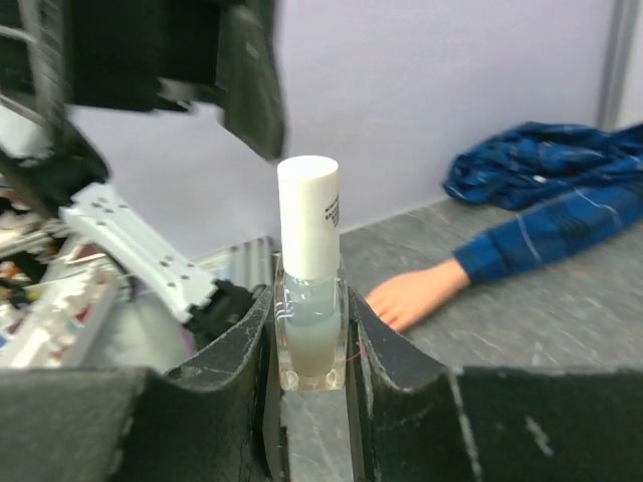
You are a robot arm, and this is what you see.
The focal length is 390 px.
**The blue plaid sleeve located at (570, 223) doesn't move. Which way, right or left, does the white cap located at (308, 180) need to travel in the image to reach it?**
Right

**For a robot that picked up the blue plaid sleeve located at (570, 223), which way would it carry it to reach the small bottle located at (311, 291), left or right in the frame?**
Left

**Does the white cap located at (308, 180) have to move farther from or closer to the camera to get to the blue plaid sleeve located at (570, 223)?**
Farther

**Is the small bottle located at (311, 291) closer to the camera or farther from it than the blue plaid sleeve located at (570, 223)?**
Closer

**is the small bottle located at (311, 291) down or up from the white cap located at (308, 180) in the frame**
Down

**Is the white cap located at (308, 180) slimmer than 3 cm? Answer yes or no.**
Yes

